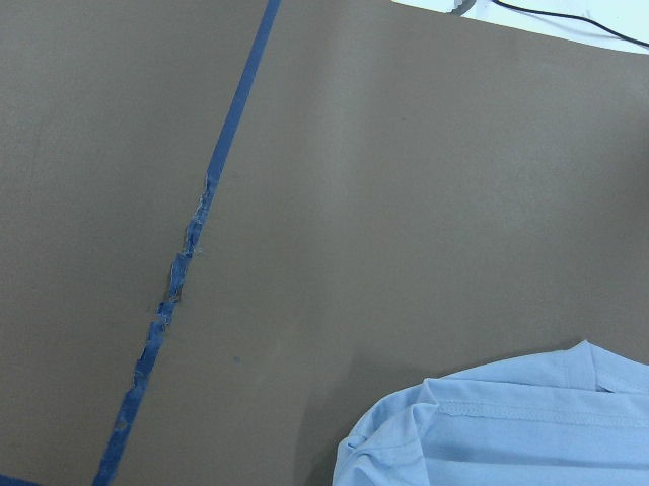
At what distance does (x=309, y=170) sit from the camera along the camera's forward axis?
1.081 feet

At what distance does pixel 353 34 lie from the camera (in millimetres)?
379

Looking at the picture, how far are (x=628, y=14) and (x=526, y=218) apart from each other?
421mm

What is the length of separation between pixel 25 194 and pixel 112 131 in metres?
0.07

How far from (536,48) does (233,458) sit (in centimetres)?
38.2

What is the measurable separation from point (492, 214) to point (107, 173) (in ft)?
0.86

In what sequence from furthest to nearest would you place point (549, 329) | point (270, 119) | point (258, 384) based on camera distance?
point (270, 119), point (549, 329), point (258, 384)

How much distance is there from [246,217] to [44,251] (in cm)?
12.7

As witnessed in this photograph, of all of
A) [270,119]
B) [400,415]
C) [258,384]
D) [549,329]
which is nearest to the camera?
[400,415]

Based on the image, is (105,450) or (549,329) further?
(549,329)

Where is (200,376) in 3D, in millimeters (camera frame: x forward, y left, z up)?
(273, 72, -75)

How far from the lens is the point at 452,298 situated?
11.88 inches

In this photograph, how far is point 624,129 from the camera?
36.3 centimetres

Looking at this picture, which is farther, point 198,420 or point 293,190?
point 293,190

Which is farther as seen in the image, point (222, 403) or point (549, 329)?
point (549, 329)

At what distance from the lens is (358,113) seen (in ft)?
1.15

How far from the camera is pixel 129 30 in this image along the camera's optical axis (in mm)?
366

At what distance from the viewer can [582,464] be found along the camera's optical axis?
268 millimetres

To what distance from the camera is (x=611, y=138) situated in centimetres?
35.9

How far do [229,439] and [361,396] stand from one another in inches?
3.07

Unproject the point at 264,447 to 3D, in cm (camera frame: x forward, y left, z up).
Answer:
(26.1, 3.4, -11.2)

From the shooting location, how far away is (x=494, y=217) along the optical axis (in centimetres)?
32.6

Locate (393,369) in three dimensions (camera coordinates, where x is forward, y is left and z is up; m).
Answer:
(0.282, -0.041, -0.074)
